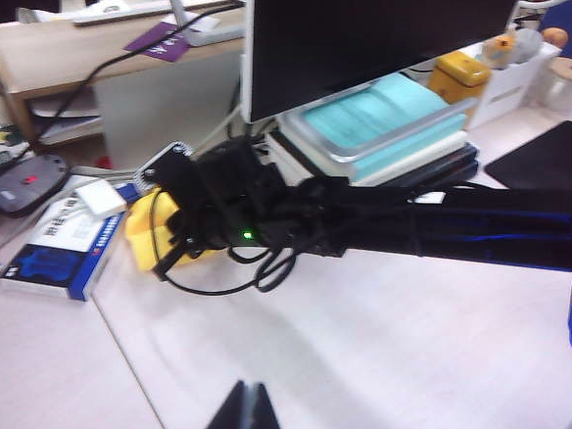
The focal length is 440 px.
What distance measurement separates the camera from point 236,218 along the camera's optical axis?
0.437 metres

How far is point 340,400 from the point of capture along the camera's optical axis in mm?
468

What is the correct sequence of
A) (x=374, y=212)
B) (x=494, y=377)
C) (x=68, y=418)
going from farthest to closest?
1. (x=494, y=377)
2. (x=68, y=418)
3. (x=374, y=212)

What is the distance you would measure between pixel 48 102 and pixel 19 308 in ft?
0.899

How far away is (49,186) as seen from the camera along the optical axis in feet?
1.963

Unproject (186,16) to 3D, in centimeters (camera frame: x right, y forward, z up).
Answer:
(-16.9, 76.2, 33.8)

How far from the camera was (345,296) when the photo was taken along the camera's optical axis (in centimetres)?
56.1

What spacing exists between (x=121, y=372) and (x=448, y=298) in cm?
39.8

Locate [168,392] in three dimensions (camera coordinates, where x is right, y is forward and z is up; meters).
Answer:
(-0.119, 0.459, -0.182)

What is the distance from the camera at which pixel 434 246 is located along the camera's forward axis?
13.51 inches

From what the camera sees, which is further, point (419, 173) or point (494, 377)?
point (419, 173)

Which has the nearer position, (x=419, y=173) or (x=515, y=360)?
(x=515, y=360)

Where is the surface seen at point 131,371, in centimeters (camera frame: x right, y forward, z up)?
(-16.1, 47.2, -16.5)

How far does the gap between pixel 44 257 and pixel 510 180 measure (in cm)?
71.5

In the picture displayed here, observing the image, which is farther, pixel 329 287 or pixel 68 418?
pixel 329 287

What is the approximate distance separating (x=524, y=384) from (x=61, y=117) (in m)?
0.673

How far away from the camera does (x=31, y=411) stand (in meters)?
0.435

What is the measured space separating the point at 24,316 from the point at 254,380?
0.267 m

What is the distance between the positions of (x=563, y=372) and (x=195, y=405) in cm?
41.7

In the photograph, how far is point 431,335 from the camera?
533 millimetres

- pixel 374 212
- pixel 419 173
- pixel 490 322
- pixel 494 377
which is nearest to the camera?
pixel 374 212

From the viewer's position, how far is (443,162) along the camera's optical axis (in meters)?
0.698

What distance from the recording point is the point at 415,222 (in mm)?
353
